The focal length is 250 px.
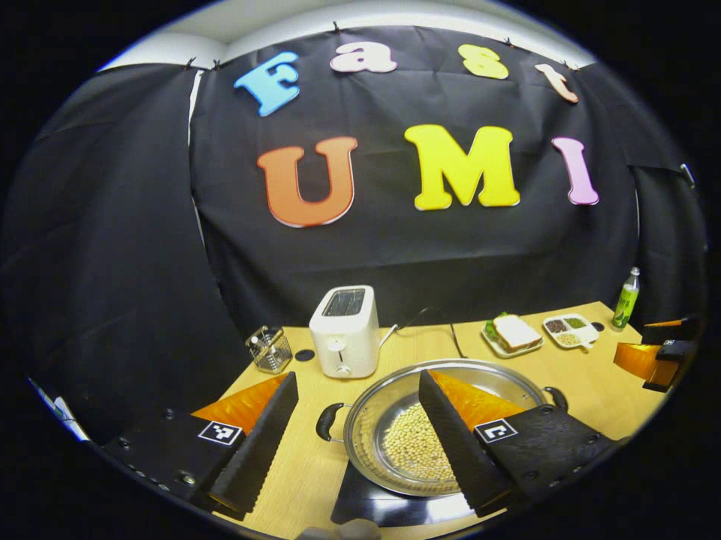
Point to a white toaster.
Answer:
(343, 331)

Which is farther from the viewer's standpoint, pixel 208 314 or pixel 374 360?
pixel 208 314

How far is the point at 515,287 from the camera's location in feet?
2.162

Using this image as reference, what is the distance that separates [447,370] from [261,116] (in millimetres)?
943

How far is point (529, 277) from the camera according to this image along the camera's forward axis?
0.642 meters

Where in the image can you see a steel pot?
[402, 390]

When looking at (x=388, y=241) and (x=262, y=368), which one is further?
(x=388, y=241)

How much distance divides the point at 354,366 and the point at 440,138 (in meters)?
0.720

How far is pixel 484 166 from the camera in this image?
1.928 feet

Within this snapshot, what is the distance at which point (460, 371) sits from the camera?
12.73 inches

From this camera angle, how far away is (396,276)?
2.289 feet

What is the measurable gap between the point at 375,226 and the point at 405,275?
186 mm

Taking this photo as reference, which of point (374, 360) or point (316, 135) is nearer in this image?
point (374, 360)

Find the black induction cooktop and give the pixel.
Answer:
[375,508]

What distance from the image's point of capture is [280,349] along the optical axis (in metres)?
0.498

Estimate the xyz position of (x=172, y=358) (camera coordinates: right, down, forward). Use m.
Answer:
(-0.563, 0.294, 0.505)

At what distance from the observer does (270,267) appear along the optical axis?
0.719 metres

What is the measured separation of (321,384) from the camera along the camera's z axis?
17.60 inches

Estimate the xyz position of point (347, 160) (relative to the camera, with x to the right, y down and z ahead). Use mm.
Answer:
(-39, -359, 630)

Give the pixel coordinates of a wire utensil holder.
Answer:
[269, 349]

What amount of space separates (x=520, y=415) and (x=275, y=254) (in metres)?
0.735
